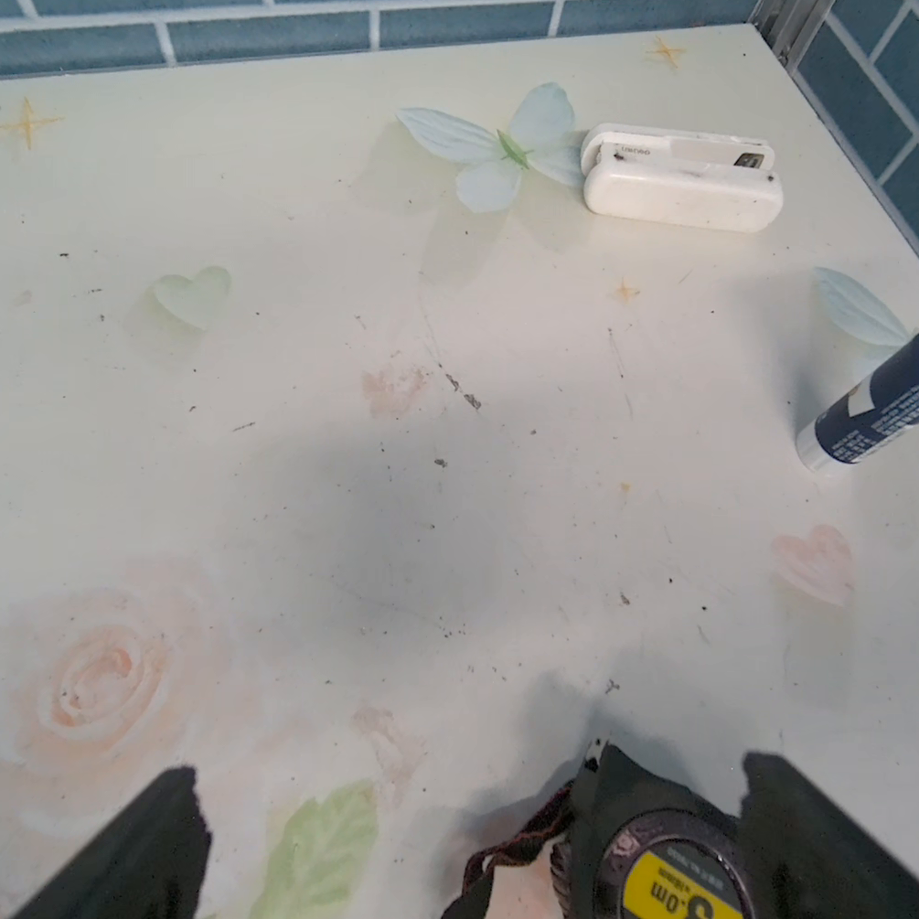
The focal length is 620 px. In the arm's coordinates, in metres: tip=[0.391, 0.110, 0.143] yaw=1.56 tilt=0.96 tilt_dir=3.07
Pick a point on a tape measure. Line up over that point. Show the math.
Tape measure: pixel (646, 858)
Going straight down, the gripper lands at: (424, 788)
Gap right in the image ≈ 0.063 m
Gap up in the image ≈ -0.016 m
Image right, in the arm's axes = (cos(yaw), sin(yaw)) = (cos(1.56), sin(1.56)) = (0.011, 1.000)
Image up, in the arm's axes = (-sin(yaw), cos(yaw)) = (-1.000, 0.011)
Move = gap right · image right + gap up · image up = 0.063 · (0.011, 1.000) + (-0.016) · (-1.000, 0.011) = (0.017, 0.063) m
Target = tip + move = (0.391, 0.110) + (0.017, 0.063) = (0.408, 0.173) m
Length of the move = √(0.017² + 0.063²) = 0.065 m
Already lined up (within 0.02 m)? 0.065 ≥ 0.02, so no
